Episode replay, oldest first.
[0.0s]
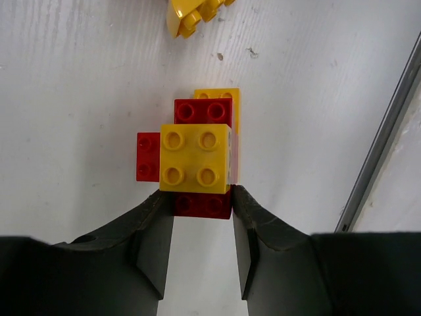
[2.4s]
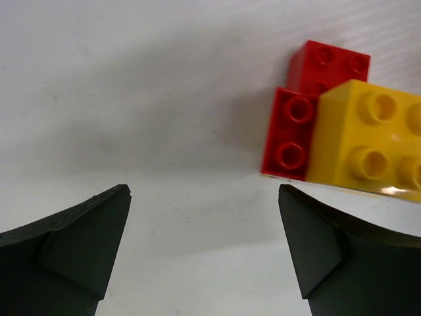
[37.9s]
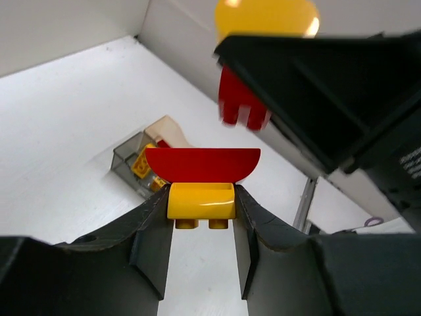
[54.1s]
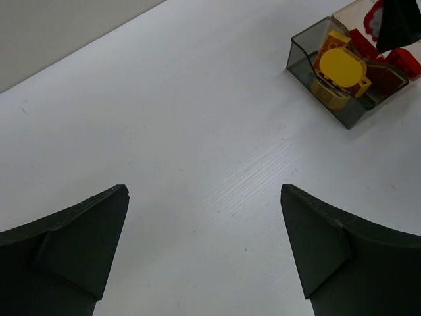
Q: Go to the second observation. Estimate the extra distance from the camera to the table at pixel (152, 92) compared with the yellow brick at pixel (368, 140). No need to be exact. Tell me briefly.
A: by 6 centimetres
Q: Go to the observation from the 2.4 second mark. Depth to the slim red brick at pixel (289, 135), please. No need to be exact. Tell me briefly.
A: Close to 11 centimetres.
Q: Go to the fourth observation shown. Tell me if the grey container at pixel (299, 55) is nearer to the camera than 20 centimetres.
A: no
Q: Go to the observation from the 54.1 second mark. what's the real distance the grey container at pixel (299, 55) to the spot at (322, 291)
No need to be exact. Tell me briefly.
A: Straight line: 38 centimetres.
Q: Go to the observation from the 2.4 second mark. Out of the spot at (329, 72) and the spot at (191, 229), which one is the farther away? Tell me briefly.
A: The spot at (191, 229).
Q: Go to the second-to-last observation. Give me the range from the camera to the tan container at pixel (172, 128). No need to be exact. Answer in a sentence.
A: I'd estimate 58 centimetres.
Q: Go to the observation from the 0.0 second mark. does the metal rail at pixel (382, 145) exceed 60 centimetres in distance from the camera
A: no
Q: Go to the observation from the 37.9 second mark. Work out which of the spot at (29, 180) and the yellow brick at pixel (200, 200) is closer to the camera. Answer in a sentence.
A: I'd say the yellow brick at pixel (200, 200).
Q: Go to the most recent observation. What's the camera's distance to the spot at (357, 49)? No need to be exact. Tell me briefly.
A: About 42 centimetres.
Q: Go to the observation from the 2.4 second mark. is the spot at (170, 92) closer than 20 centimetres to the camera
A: yes
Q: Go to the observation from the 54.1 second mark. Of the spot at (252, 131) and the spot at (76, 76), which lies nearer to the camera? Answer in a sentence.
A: The closer one is the spot at (252, 131).
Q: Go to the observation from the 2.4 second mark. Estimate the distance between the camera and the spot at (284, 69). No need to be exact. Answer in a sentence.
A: The depth is 13 centimetres.
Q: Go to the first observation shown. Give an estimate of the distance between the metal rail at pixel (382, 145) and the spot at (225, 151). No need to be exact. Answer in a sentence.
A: My estimate is 26 centimetres.
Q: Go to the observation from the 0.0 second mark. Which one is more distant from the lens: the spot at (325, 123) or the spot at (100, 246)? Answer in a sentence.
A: The spot at (325, 123) is more distant.
